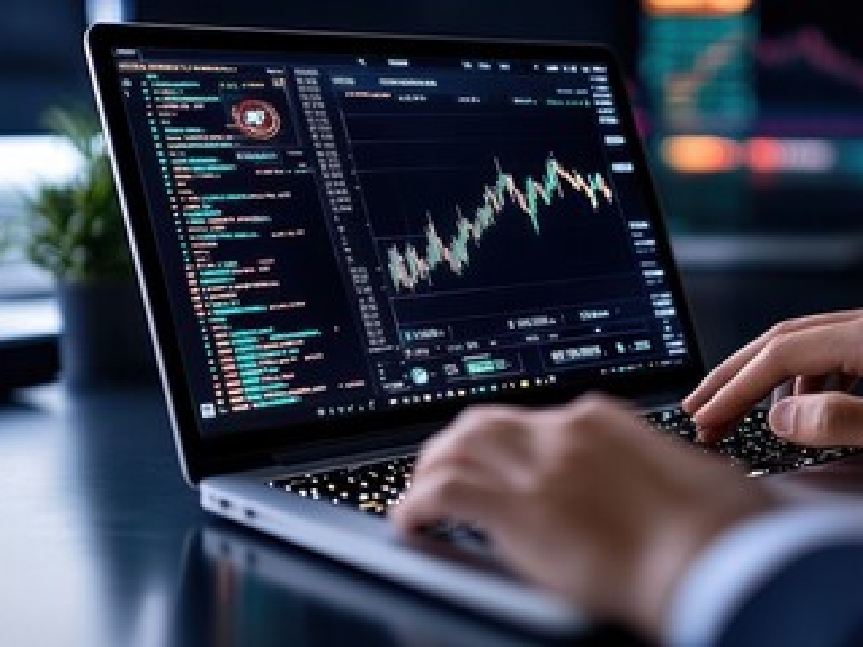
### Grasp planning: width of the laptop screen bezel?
Somewhere near 26.9 cm.

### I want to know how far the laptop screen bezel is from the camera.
114.5 cm or so.

